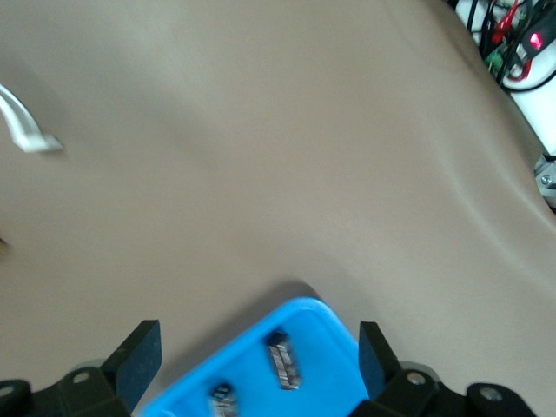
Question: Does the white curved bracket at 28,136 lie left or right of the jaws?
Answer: left

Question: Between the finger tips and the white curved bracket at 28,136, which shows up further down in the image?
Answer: the finger tips

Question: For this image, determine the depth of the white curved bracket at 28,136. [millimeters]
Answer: 331 mm

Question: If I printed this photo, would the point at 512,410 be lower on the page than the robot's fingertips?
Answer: yes

